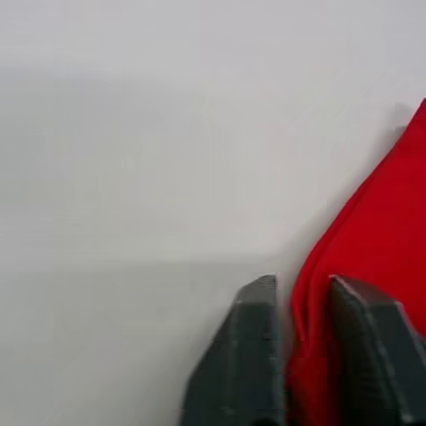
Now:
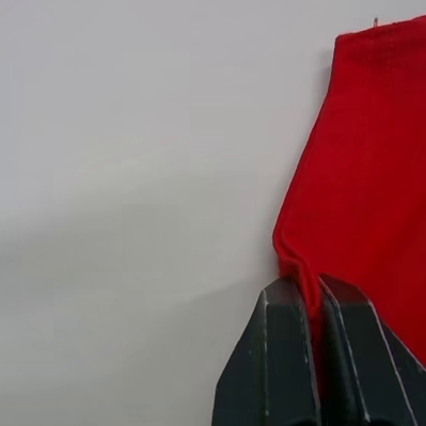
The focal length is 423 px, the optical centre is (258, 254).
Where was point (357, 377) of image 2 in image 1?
on the gripper
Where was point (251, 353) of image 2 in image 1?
on the gripper
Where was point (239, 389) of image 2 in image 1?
on the gripper
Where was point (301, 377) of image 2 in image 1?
on the gripper
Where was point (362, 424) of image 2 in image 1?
on the gripper
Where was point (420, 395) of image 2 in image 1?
on the gripper
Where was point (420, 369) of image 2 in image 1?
on the gripper
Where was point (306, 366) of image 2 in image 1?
on the gripper
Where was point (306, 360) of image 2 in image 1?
on the gripper
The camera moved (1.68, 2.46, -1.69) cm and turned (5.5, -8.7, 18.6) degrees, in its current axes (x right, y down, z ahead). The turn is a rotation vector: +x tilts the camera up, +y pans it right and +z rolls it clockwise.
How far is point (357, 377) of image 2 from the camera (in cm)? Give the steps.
Match in image 1: it moves with the camera, so can't triangulate
Depth by eye: about 6.2 cm
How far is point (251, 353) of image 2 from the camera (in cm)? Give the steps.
Match in image 1: it moves with the camera, so can't triangulate
Depth by eye: about 6.6 cm
